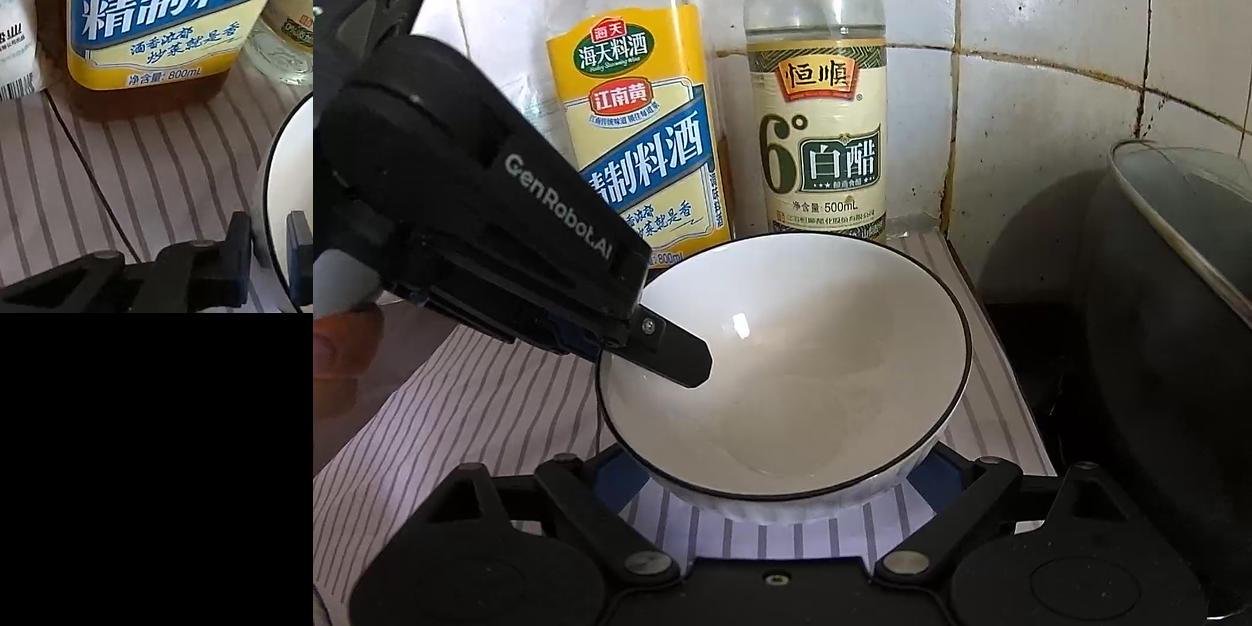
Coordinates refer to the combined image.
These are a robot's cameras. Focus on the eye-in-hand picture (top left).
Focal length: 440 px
Camera distance of the spot at <221, 178>? Round it.
0.20 m
At what distance from the camera does the spot at <181, 187> appear? Round it.
0.20 m
Depth reading at the spot at <191, 32>? Round it.
0.15 m
Guess how far the spot at <292, 87> is from the lens. Round it.
0.22 m
